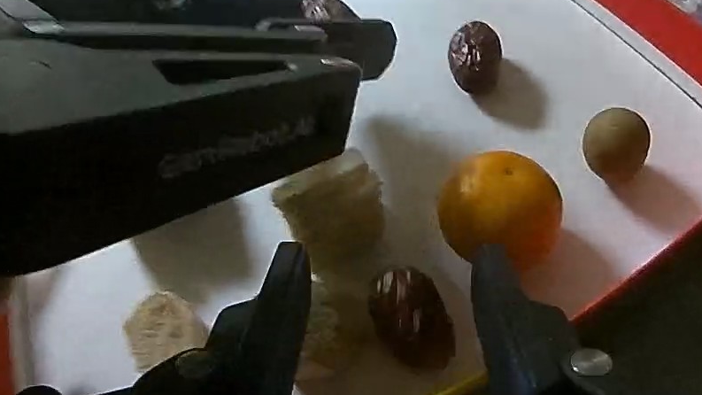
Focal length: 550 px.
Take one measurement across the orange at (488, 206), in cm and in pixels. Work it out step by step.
Real size ≈ 3.3 cm
Opposite edges: (438, 199), (561, 217)
Apparent size = √((561 - 438)² + (217 - 199)²) = 124 px
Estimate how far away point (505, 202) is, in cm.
13.1
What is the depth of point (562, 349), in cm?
8.1
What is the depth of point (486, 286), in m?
0.101
